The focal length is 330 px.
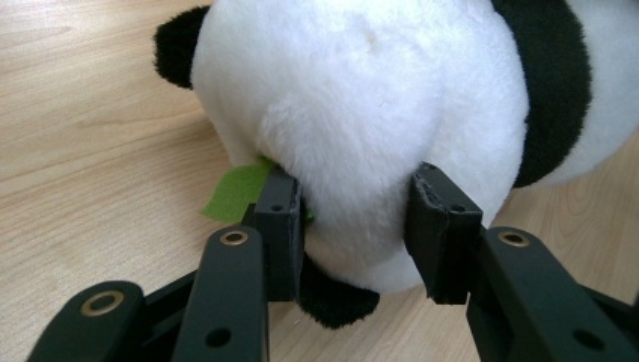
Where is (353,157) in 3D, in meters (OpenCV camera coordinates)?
(0.009, -0.006, 0.086)

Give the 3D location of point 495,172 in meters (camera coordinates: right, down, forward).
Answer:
(0.053, -0.003, 0.099)

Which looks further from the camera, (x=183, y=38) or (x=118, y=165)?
(x=118, y=165)

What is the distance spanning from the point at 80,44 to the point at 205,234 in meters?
0.121

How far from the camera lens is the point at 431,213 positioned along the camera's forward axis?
2.96 inches

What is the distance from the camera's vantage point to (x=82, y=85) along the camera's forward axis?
15.8 cm

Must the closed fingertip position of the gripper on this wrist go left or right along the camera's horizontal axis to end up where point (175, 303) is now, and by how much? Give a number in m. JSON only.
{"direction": "left", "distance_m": 0.039}

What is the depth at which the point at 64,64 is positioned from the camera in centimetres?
16.0

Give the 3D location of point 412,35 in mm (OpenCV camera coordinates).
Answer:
(28, -44, 98)

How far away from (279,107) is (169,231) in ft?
0.285

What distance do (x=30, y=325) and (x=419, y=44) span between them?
158mm

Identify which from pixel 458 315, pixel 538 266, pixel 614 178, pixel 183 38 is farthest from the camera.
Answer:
pixel 614 178

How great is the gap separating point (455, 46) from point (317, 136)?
0.057m

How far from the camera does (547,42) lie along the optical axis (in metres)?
0.115

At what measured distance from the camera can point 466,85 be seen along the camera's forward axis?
0.104 m

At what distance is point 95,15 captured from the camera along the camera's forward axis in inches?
7.06

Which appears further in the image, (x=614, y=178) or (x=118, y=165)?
(x=614, y=178)

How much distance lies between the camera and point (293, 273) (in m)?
0.077

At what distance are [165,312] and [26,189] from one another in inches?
4.26

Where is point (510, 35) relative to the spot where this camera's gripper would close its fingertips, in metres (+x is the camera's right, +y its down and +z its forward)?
(0.058, -0.059, 0.002)

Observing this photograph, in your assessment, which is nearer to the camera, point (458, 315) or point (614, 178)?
point (458, 315)

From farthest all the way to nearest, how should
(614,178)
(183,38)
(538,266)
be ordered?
1. (614,178)
2. (183,38)
3. (538,266)

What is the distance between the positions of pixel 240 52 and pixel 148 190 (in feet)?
0.288

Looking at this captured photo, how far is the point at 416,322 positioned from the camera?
165 millimetres

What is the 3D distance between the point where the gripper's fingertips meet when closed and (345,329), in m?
0.071

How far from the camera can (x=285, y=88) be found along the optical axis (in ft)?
0.285

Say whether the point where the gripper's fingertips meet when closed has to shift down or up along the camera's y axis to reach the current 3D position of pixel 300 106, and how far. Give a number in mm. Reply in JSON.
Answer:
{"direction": "up", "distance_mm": 27}
